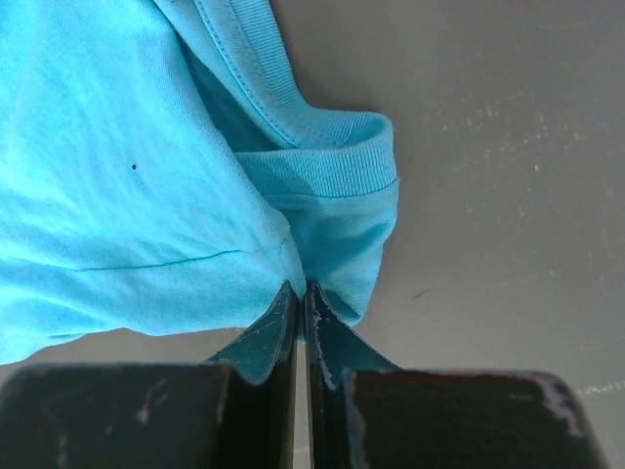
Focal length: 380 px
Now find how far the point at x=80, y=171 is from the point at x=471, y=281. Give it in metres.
They're about 0.160 metres apart.

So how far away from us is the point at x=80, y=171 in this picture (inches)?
The camera is 5.9 inches from the point at x=80, y=171.

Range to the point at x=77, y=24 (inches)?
Looks like 5.2 inches.

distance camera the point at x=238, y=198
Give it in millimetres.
Depth: 133 millimetres.

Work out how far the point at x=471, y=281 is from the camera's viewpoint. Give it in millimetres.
I'd estimate 148 millimetres.

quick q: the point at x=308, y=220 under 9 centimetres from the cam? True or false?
False.

